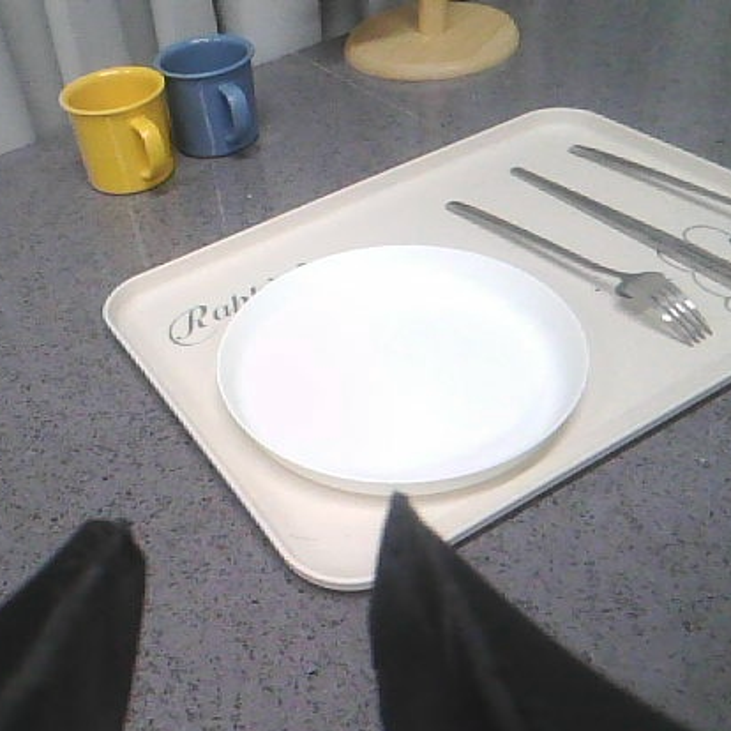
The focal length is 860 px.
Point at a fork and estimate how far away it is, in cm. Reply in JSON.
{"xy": [650, 292], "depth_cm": 46.4}
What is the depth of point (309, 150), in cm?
64.8
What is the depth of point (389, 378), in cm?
44.2
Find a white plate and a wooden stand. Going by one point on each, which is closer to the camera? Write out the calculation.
White plate: at (387, 369), depth: about 44.8 cm
Wooden stand: at (429, 39), depth: about 75.3 cm
Depths: 44.8 < 75.3
Answer: white plate
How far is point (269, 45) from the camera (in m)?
0.78
